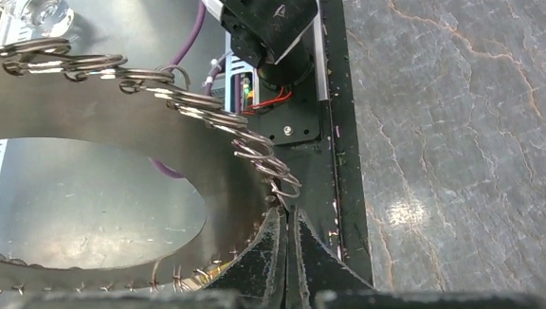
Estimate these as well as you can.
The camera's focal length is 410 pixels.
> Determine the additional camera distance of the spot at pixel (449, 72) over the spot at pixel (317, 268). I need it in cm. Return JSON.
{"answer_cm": 35.1}
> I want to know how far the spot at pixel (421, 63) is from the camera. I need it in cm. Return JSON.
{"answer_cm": 45.4}
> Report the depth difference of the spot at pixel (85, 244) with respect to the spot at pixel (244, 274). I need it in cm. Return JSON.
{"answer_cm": 41.0}
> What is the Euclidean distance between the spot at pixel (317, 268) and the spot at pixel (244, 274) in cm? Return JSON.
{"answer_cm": 1.6}
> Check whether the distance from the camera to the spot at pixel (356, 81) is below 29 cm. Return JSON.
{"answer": false}
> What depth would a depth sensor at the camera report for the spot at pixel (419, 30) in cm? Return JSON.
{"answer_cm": 47.1}
